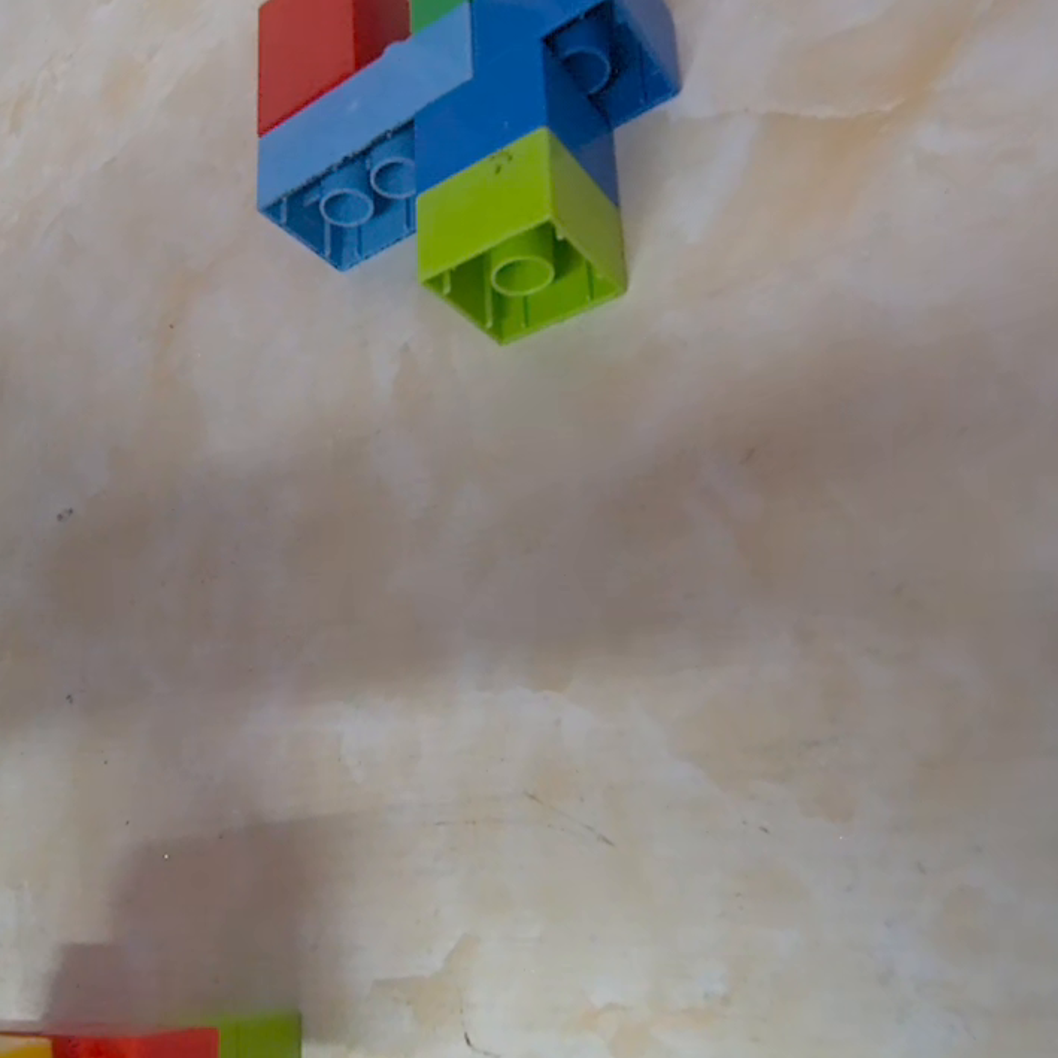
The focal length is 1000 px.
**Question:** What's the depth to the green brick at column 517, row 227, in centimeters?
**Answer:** ~19.1 cm

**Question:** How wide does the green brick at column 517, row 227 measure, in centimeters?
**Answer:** ~3.8 cm

